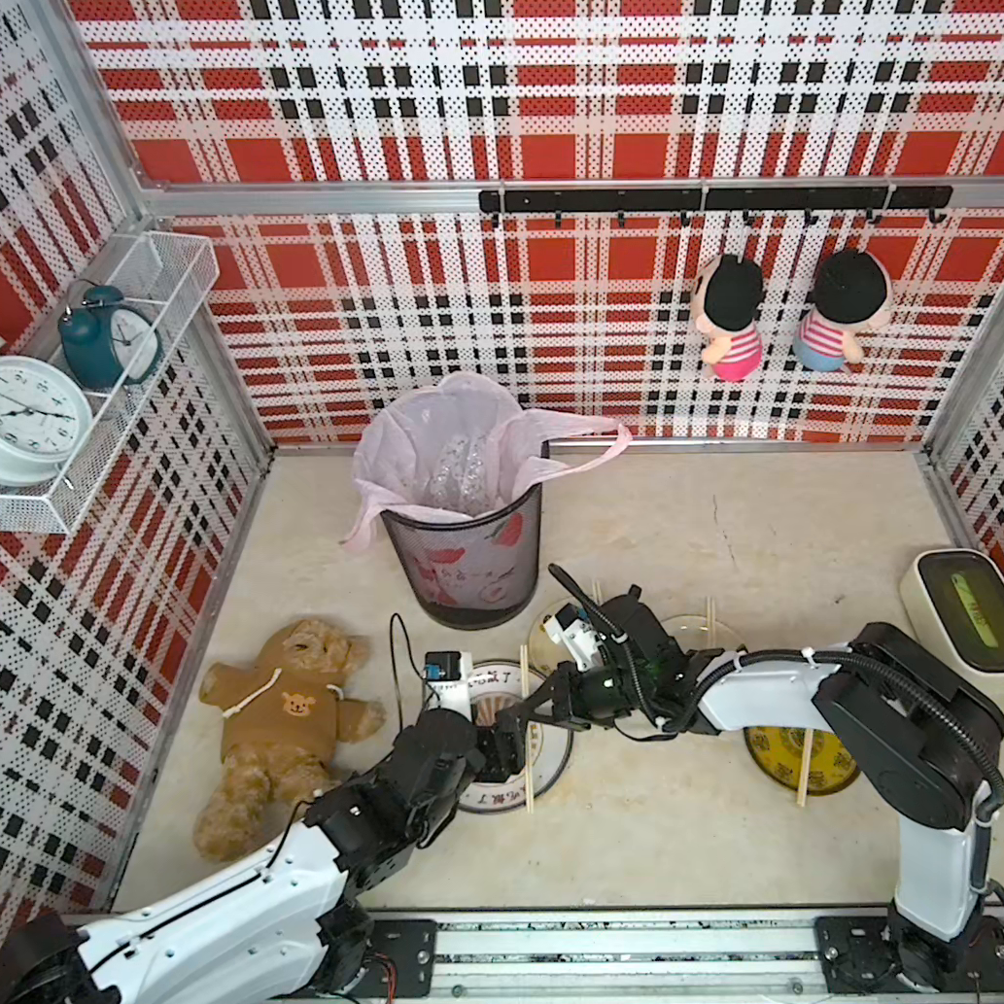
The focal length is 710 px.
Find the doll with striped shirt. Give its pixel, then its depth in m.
(826, 339), 1.006 m
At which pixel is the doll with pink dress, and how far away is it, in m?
(729, 331), 0.991 m
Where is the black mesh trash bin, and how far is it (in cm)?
(481, 571), 89.3 cm
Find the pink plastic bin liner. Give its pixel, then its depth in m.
(454, 448), 0.982 m
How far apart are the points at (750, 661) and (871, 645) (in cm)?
13.2
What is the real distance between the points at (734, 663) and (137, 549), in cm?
77.5
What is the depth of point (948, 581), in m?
0.987
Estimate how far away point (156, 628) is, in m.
0.972
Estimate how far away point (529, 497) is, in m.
0.824
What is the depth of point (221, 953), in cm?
50.1
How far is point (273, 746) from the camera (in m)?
0.823
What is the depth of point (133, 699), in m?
0.921
